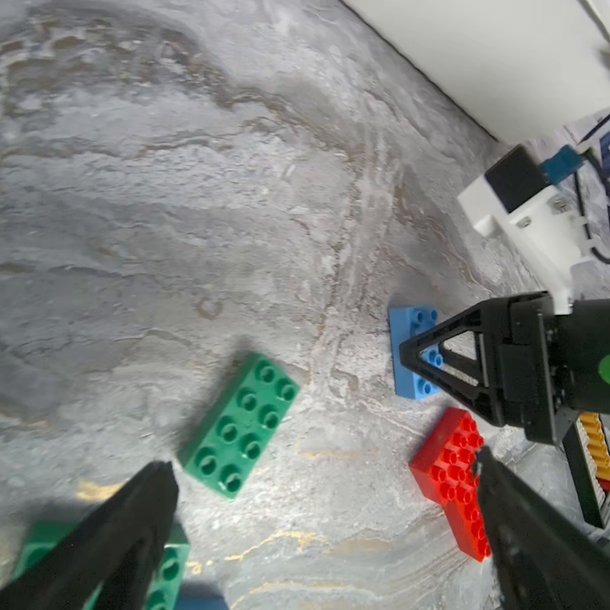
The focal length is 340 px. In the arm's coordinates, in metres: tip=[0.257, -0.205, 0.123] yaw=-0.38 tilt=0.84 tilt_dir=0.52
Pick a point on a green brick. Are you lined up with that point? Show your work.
Green brick: at (241, 425)
Going straight down, the gripper lands at: (219, 421)
Offset right in the picture ≈ 0.012 m
Offset up in the picture ≈ -0.003 m
Picture right, in the arm's axes = (cos(yaw), sin(yaw)) = (cos(-0.38), sin(-0.38)) = (0.929, -0.371)
Picture up, in the arm's axes = (-sin(yaw), cos(yaw)) = (0.371, 0.929)
Move = offset right * picture right + offset up * picture up = 0.012 * (0.929, -0.371) + (-0.003) * (0.371, 0.929) = (0.010, -0.007) m
Target = tip + move = (0.257, -0.205) + (0.010, -0.007) = (0.267, -0.212) m
Length of the move = sqrt(0.010^2 + (-0.007)^2) = 0.012 m
Lined up (within 0.02 m)? 0.012 < 0.02, so yes
